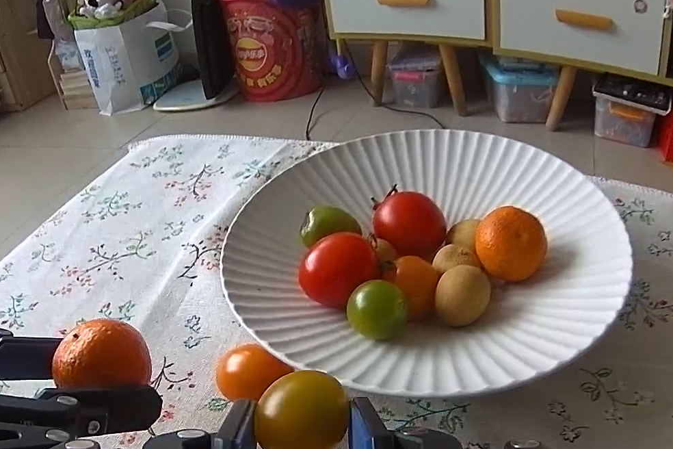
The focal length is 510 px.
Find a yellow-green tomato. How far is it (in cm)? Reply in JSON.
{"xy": [303, 415], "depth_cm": 13.3}
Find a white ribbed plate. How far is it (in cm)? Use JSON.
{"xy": [538, 323], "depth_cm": 21.1}
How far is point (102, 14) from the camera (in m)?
1.286
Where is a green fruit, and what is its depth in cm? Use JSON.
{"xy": [322, 221], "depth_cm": 26.8}
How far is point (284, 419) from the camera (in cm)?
13.3
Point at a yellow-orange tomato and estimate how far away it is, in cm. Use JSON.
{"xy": [249, 369], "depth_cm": 22.6}
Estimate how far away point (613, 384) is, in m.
0.213
